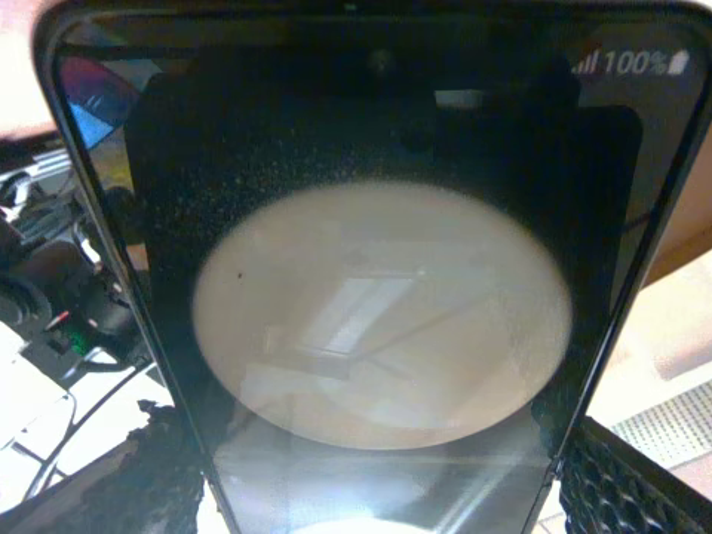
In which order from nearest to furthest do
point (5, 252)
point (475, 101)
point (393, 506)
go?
point (475, 101) → point (393, 506) → point (5, 252)

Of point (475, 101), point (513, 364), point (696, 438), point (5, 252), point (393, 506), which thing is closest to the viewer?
point (475, 101)

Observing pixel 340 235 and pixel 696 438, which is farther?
pixel 696 438

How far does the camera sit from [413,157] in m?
0.063

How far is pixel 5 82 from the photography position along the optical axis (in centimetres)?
41.2

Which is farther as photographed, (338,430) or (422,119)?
(338,430)

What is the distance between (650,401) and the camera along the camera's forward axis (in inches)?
84.97

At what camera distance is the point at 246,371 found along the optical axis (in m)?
0.081

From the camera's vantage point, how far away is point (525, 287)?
0.235ft

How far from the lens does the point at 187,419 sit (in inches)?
3.55

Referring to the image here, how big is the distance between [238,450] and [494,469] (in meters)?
0.052

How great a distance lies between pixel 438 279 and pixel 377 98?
0.027m

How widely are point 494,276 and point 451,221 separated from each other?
0.011m

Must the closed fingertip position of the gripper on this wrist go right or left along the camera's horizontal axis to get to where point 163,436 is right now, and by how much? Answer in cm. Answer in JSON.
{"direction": "left", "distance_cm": 3.7}

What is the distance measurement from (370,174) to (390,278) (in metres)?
0.016

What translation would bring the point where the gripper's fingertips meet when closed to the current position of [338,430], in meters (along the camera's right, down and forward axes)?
(-0.009, -0.003, -0.005)

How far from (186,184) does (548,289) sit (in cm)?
5.4

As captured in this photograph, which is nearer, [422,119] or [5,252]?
[422,119]

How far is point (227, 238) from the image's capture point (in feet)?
0.227

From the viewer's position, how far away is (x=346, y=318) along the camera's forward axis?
74 millimetres

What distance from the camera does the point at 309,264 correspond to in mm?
70

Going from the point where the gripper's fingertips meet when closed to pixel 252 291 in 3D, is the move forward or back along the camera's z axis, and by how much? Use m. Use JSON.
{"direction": "back", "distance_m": 0.022}

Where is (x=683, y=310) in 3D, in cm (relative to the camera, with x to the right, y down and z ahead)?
(144.8, 19.4, 202.1)

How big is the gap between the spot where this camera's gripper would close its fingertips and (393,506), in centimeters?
2.6

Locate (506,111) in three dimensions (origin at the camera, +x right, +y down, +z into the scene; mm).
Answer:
(19, -19, 59)

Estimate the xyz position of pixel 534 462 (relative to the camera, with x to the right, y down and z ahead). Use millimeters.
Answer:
(36, 40, 95)
